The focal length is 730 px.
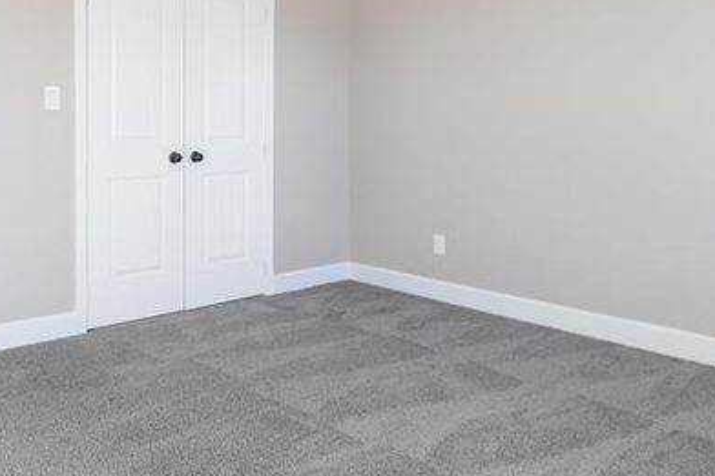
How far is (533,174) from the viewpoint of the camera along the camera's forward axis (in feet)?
14.3

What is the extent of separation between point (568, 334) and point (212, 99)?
246 centimetres

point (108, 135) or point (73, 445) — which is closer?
point (73, 445)

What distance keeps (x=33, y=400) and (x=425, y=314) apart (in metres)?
2.32

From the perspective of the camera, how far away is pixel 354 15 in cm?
521

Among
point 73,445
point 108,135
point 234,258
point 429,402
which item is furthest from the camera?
point 234,258

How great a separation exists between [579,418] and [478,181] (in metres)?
1.82

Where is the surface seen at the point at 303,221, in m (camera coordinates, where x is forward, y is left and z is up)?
(5.15, 0.40, 0.14)

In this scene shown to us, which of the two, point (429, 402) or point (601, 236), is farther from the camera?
point (601, 236)

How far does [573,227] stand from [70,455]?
2.83m

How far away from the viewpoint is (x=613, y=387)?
350 cm

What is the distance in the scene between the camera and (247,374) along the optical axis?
3.47m

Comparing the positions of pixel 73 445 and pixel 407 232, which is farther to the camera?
pixel 407 232

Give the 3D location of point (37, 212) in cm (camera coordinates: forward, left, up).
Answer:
(370, 169, 14)

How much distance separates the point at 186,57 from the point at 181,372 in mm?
1925

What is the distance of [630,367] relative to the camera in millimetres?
3760

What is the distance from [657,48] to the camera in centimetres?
379

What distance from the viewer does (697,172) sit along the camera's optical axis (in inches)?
148

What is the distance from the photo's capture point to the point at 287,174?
5008 millimetres

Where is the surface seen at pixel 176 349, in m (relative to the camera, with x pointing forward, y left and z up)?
(3.79, 0.94, -0.55)

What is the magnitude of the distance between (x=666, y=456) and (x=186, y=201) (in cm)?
282

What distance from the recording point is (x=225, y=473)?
2552mm

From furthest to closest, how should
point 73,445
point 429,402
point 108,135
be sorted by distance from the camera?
point 108,135 → point 429,402 → point 73,445
